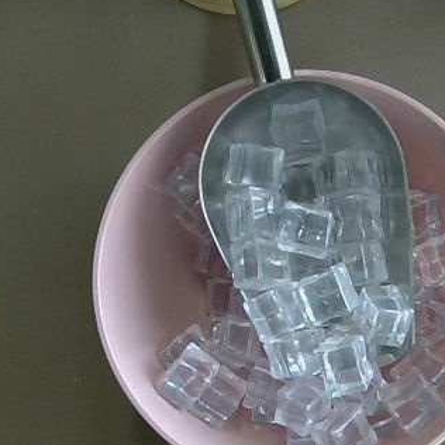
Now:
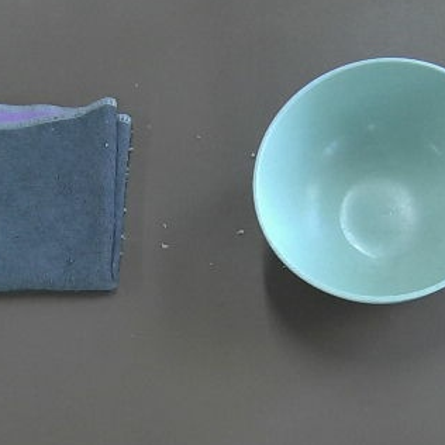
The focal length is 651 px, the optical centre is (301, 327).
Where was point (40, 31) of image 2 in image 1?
out of view
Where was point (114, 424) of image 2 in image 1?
out of view
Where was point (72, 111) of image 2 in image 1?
out of view
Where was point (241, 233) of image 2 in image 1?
out of view
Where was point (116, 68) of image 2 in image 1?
out of view
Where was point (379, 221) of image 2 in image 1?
out of view
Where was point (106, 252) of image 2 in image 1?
out of view
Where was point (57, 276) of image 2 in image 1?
out of view
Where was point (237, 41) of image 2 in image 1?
out of view
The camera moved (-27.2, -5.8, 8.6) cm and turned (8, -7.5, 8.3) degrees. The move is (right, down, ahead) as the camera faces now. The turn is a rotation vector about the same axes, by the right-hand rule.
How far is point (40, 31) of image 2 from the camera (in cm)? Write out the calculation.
Same point in image 1: out of view, so can't triangulate
Depth by eye ≈ 45.5 cm
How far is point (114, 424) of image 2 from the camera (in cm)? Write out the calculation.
Same point in image 1: out of view, so can't triangulate
Depth by eye ≈ 39.2 cm
